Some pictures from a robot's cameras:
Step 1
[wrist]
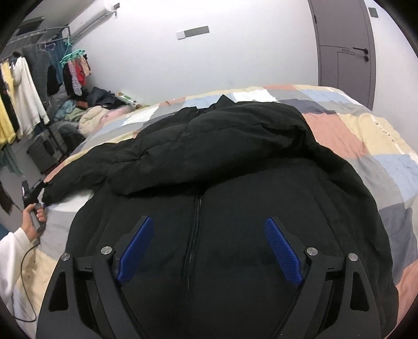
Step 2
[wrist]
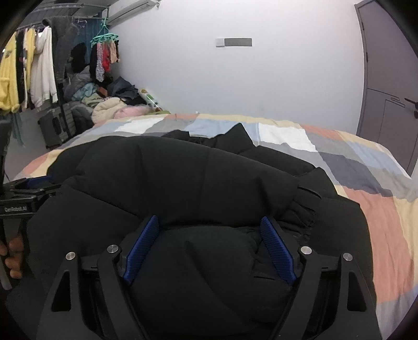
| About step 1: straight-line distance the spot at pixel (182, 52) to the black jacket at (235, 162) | 1.70 m |
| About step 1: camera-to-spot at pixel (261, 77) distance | 1.45 m |
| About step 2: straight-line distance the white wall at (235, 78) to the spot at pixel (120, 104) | 1.20 m |
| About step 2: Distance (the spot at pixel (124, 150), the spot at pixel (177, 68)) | 1.68 m |
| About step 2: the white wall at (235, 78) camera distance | 1.30 m |
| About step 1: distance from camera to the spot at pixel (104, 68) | 1.34 m |
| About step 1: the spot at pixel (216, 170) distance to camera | 0.24 m |
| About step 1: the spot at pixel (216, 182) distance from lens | 0.25 m |
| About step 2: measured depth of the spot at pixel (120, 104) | 1.39 m |
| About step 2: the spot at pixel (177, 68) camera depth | 1.37 m |
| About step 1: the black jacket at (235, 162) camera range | 0.24 m |
